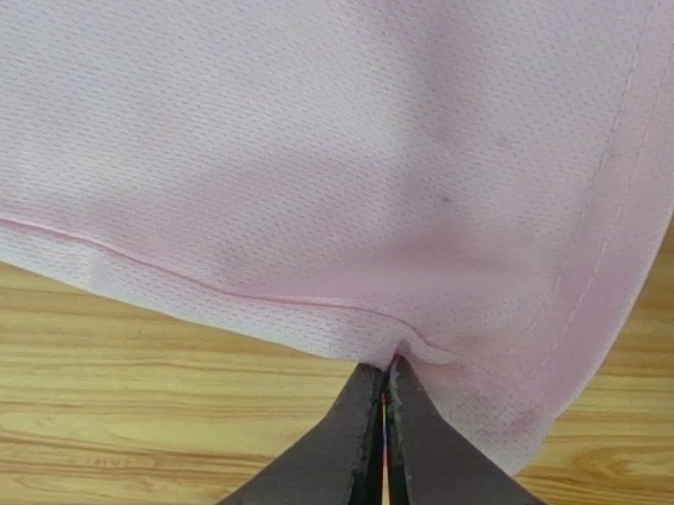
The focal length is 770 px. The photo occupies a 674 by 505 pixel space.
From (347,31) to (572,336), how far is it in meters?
0.083

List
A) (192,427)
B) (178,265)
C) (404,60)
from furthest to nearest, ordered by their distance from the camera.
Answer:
(192,427), (178,265), (404,60)

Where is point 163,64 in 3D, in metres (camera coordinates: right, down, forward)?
(-0.032, -0.035, 0.148)

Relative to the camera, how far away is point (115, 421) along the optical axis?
0.644ft

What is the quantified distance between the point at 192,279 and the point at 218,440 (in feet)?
0.171

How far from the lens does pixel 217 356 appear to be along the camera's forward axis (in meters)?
0.186

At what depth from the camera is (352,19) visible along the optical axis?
142 millimetres

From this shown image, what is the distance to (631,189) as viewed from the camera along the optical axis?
0.508 ft

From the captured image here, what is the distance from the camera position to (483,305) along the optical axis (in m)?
0.168

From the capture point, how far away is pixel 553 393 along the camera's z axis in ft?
0.580

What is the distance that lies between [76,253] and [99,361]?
0.033m

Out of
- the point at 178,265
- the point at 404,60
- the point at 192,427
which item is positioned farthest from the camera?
the point at 192,427

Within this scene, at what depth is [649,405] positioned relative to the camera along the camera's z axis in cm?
19.2

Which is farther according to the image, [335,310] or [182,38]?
[335,310]

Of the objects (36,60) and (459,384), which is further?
(459,384)

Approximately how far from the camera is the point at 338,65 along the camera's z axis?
146 millimetres

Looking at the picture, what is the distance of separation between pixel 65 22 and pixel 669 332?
5.82 inches

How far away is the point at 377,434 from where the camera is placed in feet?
0.344

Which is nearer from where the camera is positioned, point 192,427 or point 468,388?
point 468,388

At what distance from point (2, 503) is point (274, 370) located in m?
0.088

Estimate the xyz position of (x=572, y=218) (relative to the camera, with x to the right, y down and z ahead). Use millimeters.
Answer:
(50, -7, 159)

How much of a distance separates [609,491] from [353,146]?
12.6 centimetres

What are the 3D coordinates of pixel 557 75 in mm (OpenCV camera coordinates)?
(43, -34, 147)
